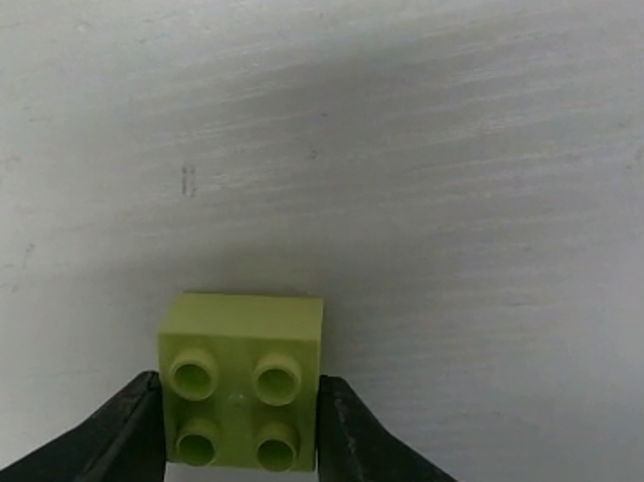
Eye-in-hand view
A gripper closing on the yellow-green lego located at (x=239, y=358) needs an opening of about 3.0 centimeters.
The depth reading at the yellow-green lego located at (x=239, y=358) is 13.2 centimeters.
